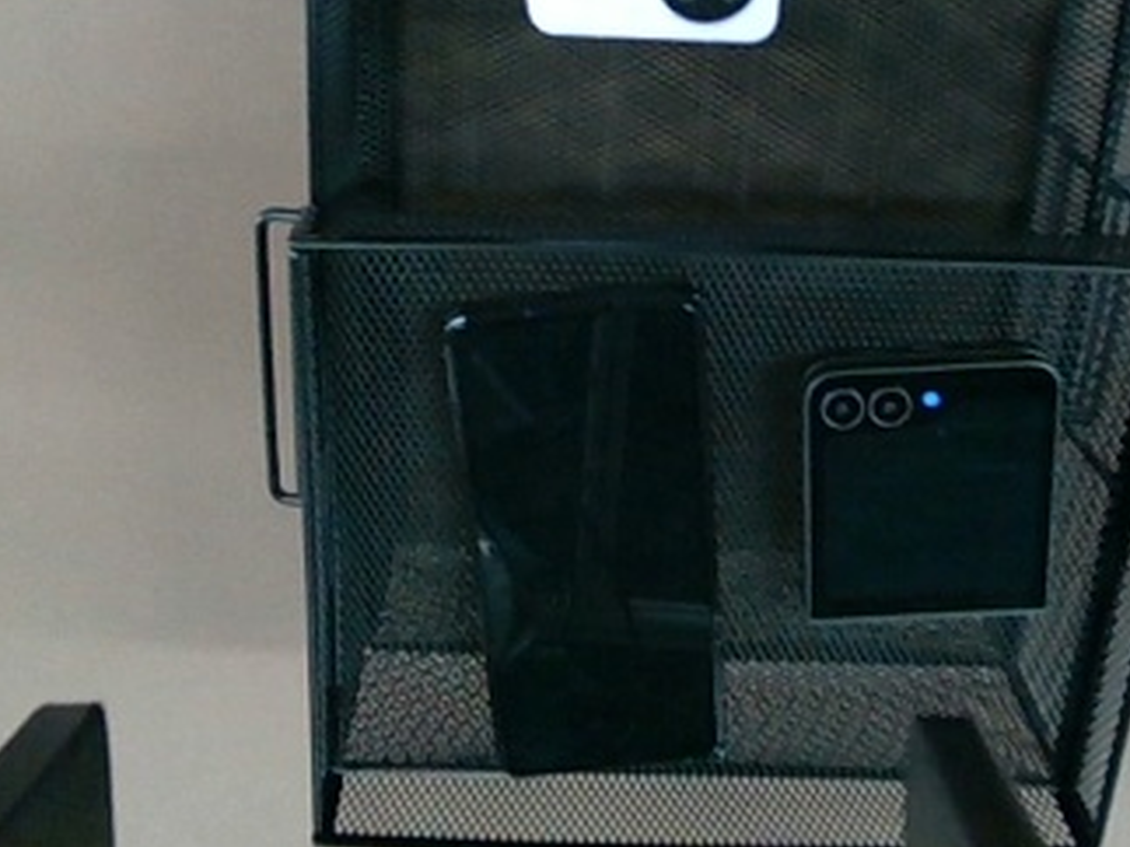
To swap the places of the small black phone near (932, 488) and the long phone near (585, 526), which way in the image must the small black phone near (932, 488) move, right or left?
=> Left.
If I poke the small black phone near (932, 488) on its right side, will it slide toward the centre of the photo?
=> Yes.
